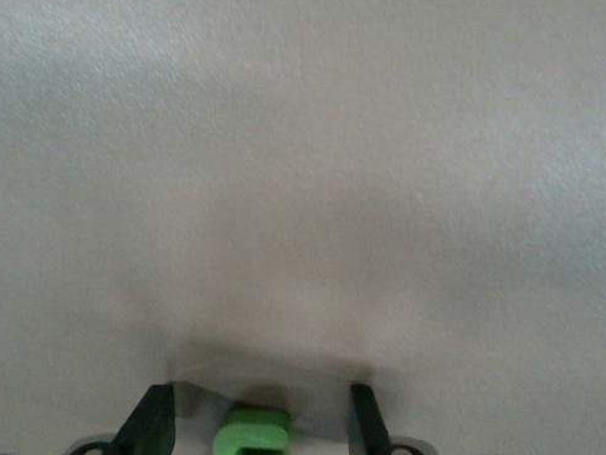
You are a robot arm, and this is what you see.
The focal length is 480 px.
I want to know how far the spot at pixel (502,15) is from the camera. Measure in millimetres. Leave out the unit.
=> 131
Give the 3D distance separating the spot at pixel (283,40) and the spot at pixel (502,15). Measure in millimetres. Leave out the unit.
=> 59
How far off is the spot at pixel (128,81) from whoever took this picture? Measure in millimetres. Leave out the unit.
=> 138
